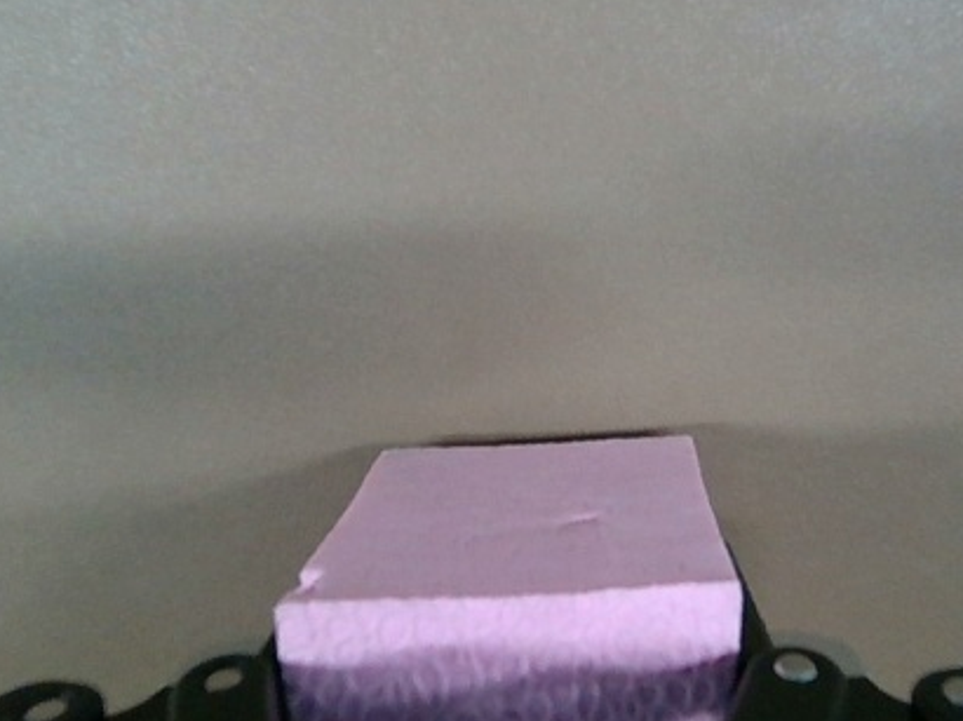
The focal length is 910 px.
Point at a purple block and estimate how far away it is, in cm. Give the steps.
Location: (506, 630)
Edge pixels: (275, 621), (738, 621)
Size in the image = 738 - 275 = 463 px
Physical size ≈ 5.9 cm
Depth = focal length × physical size / size in the image = 910 × 5.9 / 463 = 11.6 cm
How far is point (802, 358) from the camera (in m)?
0.185
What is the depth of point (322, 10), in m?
0.174
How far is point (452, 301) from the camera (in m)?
0.183
